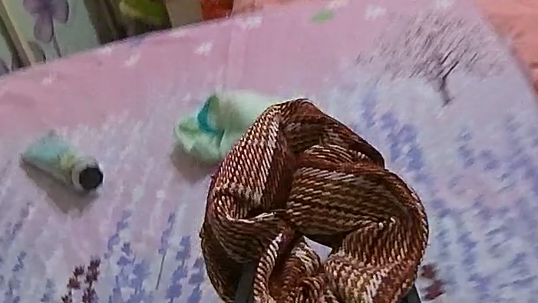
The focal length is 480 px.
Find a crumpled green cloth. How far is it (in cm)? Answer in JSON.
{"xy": [213, 124], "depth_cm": 29.9}
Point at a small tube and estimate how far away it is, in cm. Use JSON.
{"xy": [62, 164], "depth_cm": 28.7}
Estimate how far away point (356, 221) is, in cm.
12.0
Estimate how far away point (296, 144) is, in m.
0.135
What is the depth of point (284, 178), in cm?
12.9
